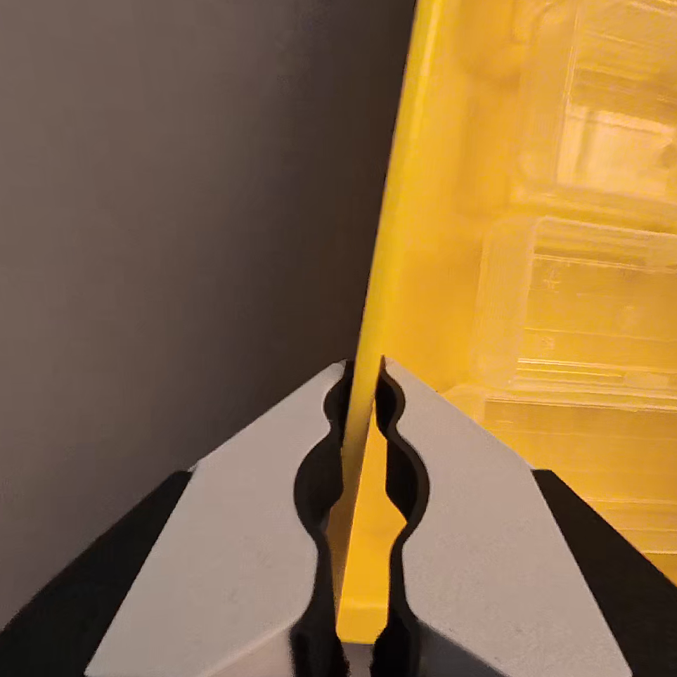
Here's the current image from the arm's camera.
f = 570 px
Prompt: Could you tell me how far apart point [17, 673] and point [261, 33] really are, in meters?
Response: 0.207

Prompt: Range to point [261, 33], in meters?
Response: 0.214

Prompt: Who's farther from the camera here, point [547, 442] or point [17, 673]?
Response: point [547, 442]

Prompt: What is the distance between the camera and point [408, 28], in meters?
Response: 0.217

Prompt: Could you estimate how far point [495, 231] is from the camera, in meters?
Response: 0.218

